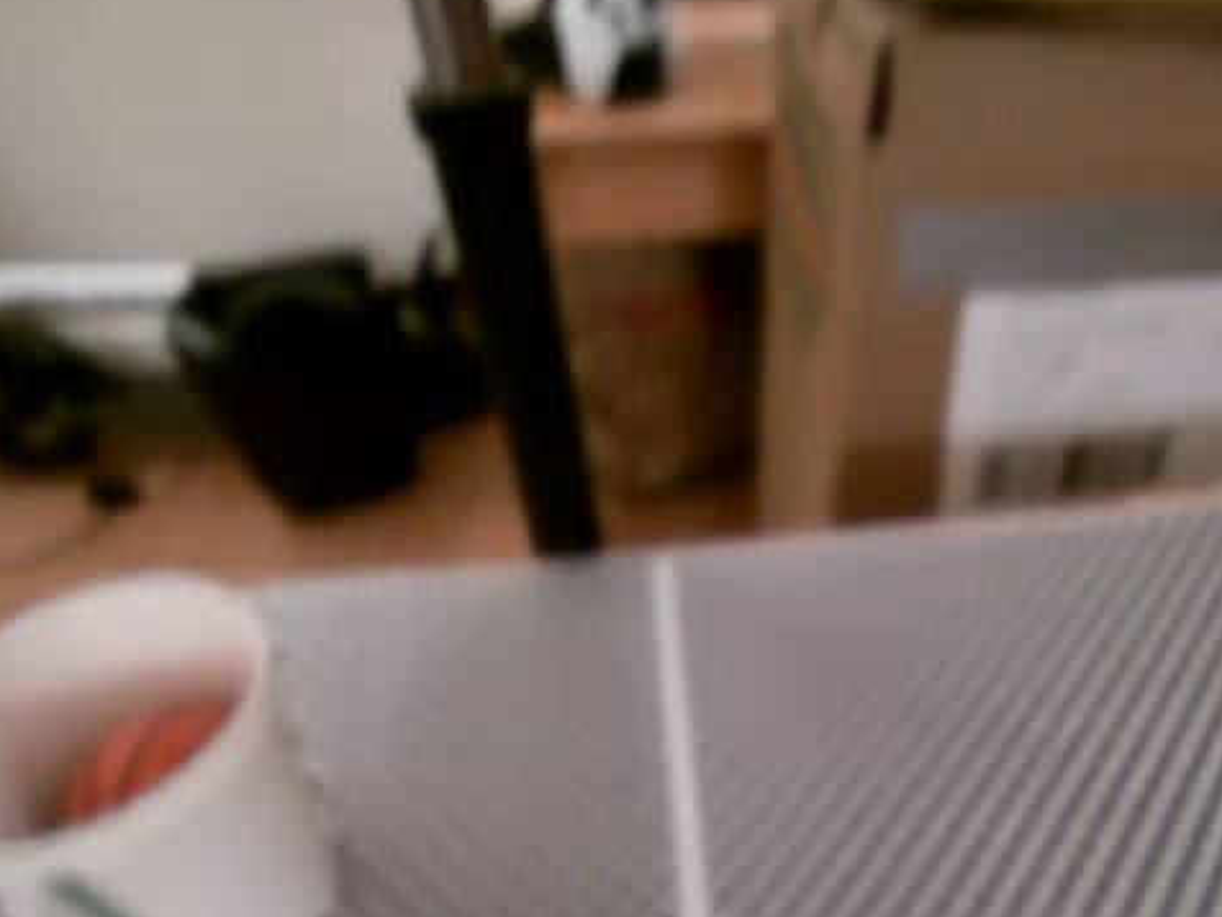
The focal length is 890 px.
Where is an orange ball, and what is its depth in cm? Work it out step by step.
Location: (137, 759)
Opposite edges: (57, 819), (204, 701)
Apparent size = sqrt((204 - 57)^2 + (819 - 701)^2) = 189 px
Actual size ≈ 5.5 cm
Depth = focal length * actual size / apparent size = 890 * 5.5 / 189 = 25.9 cm
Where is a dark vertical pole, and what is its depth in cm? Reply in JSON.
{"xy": [496, 276], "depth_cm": 30.9}
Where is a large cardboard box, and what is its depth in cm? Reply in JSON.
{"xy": [1146, 224], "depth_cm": 45.9}
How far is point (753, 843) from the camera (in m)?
0.289
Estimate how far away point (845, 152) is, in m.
0.464
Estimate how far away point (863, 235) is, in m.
0.451
